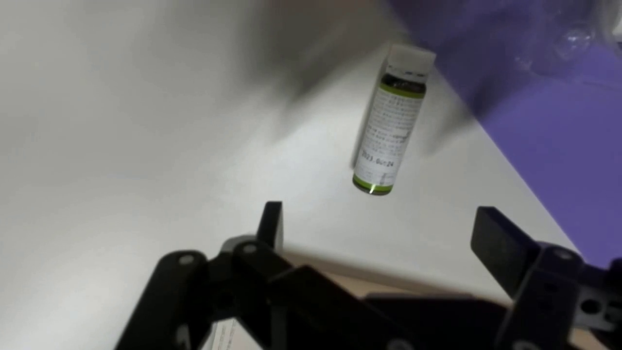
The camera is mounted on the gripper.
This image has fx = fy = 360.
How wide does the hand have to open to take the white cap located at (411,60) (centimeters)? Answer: 1.2 cm
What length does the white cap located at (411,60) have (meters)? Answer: 0.022 m
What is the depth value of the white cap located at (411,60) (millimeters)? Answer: 172 mm
